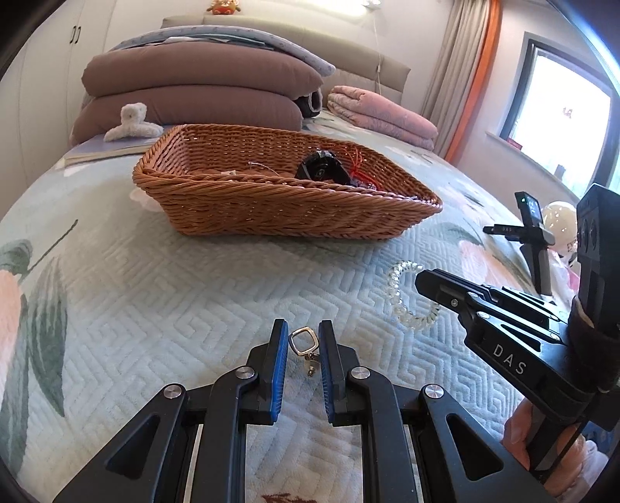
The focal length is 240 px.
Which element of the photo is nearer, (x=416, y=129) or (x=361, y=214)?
(x=361, y=214)

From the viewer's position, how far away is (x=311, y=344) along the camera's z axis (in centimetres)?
13.9

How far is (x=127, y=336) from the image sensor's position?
0.11 meters

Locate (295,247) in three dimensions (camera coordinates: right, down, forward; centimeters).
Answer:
(-0.9, -1.5, 20.5)

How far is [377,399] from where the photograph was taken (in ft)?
0.20

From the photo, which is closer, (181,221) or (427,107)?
(181,221)

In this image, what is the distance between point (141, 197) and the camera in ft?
0.69

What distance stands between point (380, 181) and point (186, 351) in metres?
0.29

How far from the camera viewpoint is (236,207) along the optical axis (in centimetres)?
16.1

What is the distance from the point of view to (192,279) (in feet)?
0.51

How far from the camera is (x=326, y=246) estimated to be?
218 millimetres

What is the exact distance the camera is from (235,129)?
260 mm

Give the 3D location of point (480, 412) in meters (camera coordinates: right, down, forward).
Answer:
(0.133, 0.112, 0.118)

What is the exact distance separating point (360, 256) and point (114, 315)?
0.679 ft

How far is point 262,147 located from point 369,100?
3.570 feet

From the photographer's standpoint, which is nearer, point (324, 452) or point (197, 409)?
point (197, 409)

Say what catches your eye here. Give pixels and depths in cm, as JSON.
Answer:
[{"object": "small metal earring", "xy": [303, 345], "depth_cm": 13.8}]

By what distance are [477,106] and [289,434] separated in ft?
7.78
